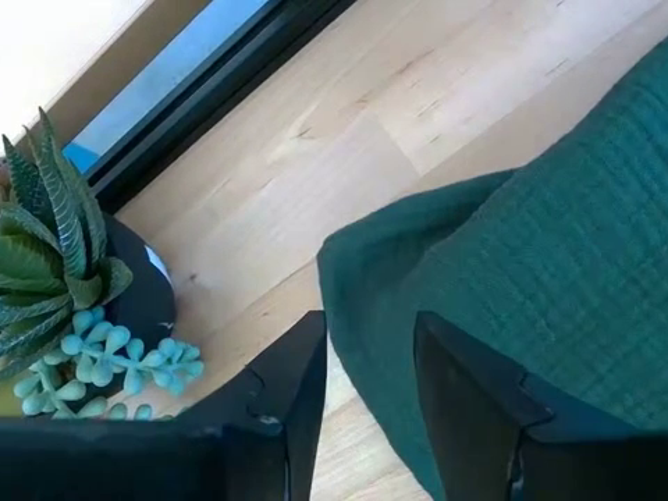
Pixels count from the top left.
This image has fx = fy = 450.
distance from camera to the small potted succulent at (20,279): 150 mm.
pixel (501,249) depth estimate: 153 mm.
pixel (409,41) distance from viewpoint: 214 mm.
nearer item, pixel (395,27) vs pixel (0,61): Pixel (395,27).
nearest pick (pixel (228,187), pixel (99,369)): Pixel (99,369).
